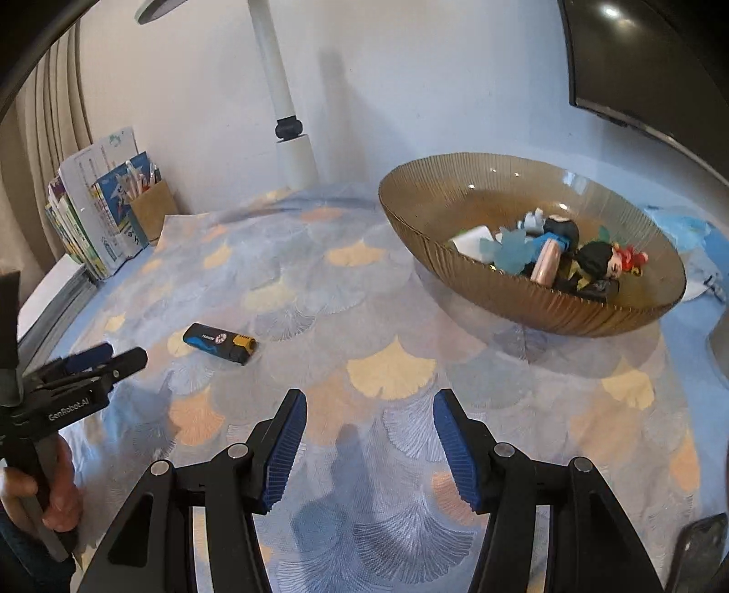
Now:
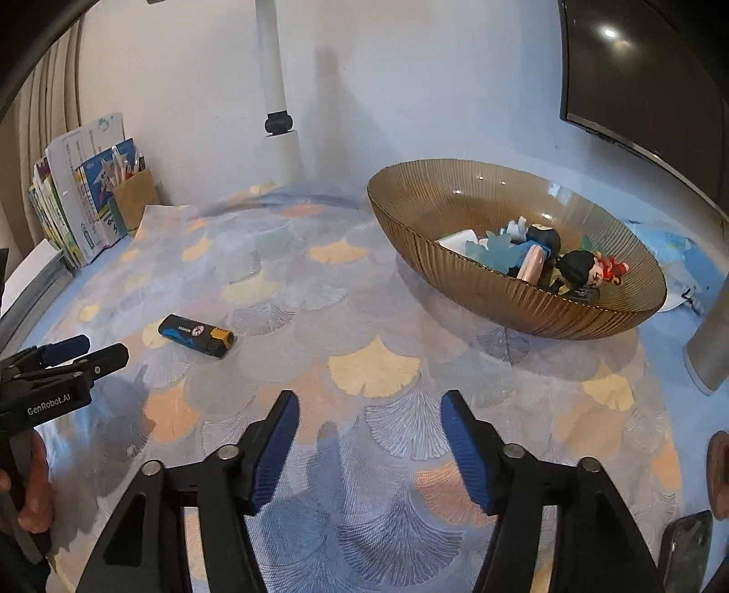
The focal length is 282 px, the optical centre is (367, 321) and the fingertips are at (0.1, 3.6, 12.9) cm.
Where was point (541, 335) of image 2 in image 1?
[558, 332]
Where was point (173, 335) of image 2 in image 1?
[197, 343]
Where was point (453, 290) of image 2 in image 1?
[466, 291]
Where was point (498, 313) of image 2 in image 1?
[512, 313]
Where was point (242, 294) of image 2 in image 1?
[263, 301]
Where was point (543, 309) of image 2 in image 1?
[556, 308]
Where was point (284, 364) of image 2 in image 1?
[305, 369]
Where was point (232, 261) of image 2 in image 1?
[252, 267]
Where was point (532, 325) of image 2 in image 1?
[547, 323]
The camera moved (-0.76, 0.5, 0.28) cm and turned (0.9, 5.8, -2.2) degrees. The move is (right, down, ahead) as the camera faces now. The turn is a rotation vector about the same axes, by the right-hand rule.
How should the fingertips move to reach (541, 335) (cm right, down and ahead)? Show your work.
Match in image 1: (558, 332)
Lens distortion: too large to triangulate
Depth ≈ 14.9 cm
Right of the camera ≈ 10.7 cm
Down from the camera ≈ 0.8 cm
From the fingertips = (right, down, depth) - fingertips = (10.7, 0.8, 14.9) - (0.1, 3.6, 12.9) = (10.6, -2.8, 2.0) cm
Is that point where the fingertips would close? no
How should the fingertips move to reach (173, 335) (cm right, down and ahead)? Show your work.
Match in image 1: (197, 343)
Lens distortion: too large to triangulate
Depth ≈ 18.9 cm
Right of the camera ≈ -15.8 cm
Down from the camera ≈ 1.1 cm
From the fingertips = (right, down, depth) - fingertips = (-15.8, 1.1, 18.9) - (0.1, 3.6, 12.9) = (-15.9, -2.5, 6.0) cm
Is that point where the fingertips would close? no
